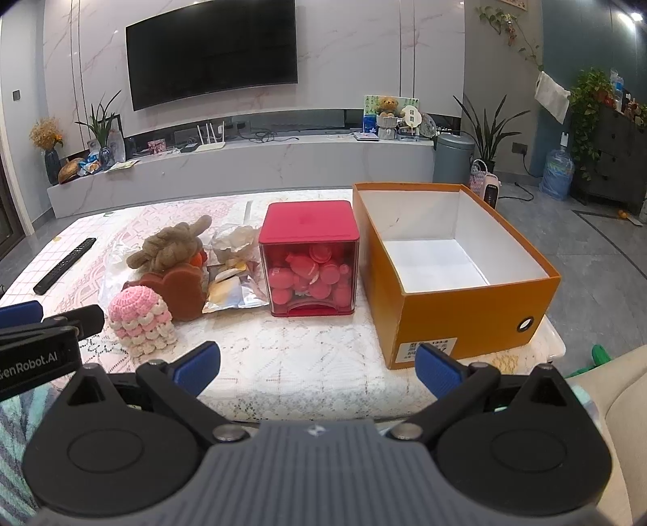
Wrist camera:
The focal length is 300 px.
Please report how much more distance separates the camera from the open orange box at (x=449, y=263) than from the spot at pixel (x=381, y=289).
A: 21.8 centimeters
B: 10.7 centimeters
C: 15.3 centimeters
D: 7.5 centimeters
C: 15.3 centimeters
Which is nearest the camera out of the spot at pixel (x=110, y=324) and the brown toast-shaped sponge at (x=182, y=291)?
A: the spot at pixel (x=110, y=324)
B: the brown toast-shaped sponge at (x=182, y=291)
A: the spot at pixel (x=110, y=324)
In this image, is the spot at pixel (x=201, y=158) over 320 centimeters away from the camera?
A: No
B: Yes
A: No
